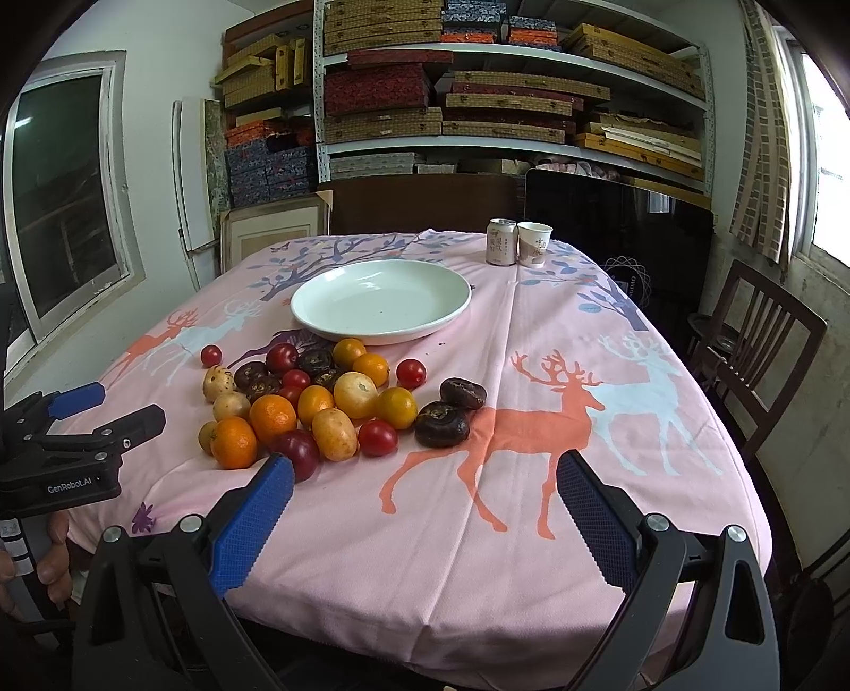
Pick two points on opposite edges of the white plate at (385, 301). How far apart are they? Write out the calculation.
True span ≈ 24.9 cm
Edges: (290, 306), (470, 298)
Span in pixels = √((470 − 290)² + (306 − 298)²) = 180 px
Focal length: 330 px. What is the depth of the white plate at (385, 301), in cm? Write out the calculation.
Distance = focal length × true span ÷ span in pixels = 330 × 24.9 ÷ 180 = 45.6 cm
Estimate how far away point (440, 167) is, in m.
1.281
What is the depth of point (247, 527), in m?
0.074
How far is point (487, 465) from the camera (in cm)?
24.4
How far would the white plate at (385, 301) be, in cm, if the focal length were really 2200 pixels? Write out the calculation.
Distance = focal length × true span ÷ span in pixels = 2200 × 24.9 ÷ 180 = 304.3 cm
